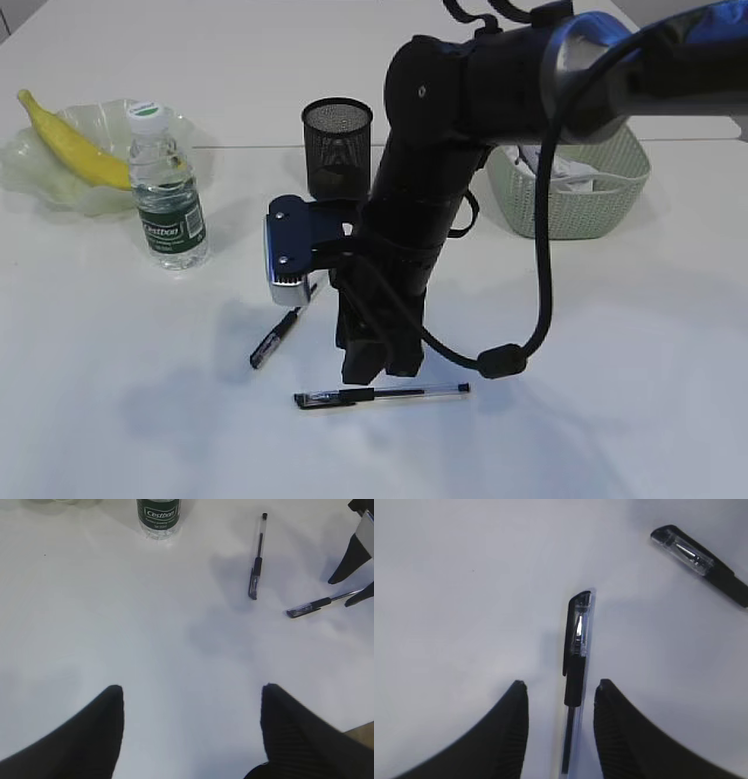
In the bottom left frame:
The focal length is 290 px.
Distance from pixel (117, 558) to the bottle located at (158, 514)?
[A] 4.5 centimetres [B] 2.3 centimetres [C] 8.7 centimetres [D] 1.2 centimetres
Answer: C
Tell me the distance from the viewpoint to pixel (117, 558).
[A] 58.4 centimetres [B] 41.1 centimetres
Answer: B
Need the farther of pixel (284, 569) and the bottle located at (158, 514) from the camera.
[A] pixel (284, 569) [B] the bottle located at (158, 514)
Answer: A
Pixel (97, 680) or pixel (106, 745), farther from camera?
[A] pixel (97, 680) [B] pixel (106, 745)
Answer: A
